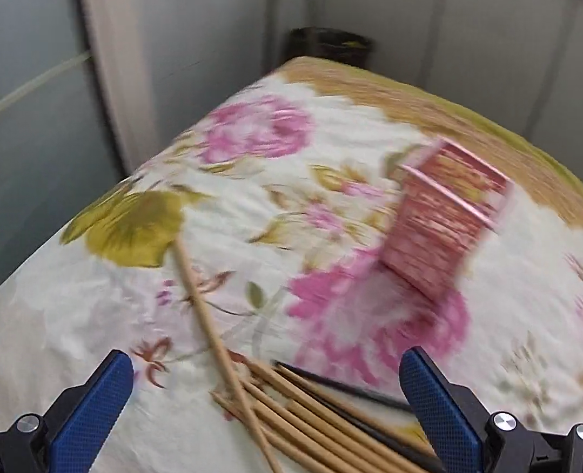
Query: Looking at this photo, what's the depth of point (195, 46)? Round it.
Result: 0.61 m
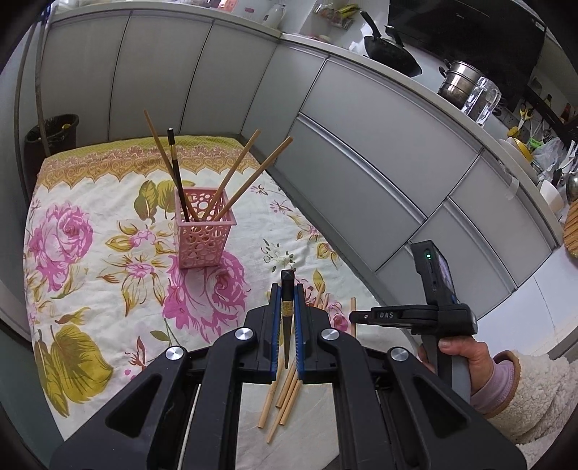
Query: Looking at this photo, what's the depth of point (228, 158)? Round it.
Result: 0.56 m
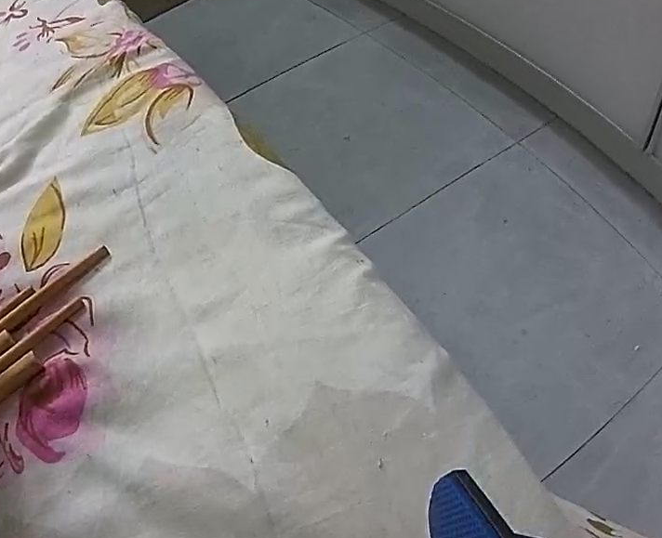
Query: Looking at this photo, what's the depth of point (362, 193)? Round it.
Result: 0.64 m
